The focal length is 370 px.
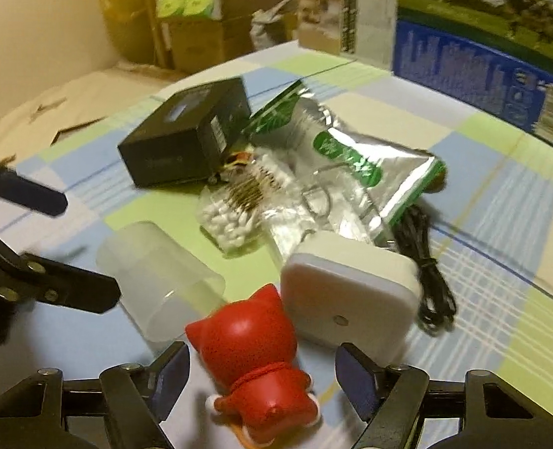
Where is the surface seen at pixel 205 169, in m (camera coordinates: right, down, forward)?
(-0.054, -0.043, 0.283)

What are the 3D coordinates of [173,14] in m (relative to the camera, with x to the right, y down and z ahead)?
(-0.333, -0.717, 1.080)

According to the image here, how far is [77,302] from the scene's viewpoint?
13.9 cm

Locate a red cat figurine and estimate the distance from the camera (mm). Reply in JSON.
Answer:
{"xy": [253, 364], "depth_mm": 151}

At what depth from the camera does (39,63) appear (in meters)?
1.279

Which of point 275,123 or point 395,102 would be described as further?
point 395,102

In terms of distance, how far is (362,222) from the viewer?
0.247 m

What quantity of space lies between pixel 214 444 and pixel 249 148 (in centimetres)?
26.9

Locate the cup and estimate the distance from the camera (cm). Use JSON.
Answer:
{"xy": [159, 280], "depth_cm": 19.3}

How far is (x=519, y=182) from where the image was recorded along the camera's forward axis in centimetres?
31.5

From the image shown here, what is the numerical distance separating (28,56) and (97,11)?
0.365m

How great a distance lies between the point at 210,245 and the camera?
254 millimetres

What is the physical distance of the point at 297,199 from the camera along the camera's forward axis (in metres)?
0.257

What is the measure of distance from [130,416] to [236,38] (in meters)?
1.273

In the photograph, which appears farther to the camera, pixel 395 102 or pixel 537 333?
pixel 395 102

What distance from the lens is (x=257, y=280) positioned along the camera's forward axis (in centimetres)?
23.0

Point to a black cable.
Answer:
(431, 274)

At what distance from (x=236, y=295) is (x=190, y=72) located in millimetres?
1226

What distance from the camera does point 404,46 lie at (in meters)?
0.470

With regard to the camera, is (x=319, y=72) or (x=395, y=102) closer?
(x=395, y=102)
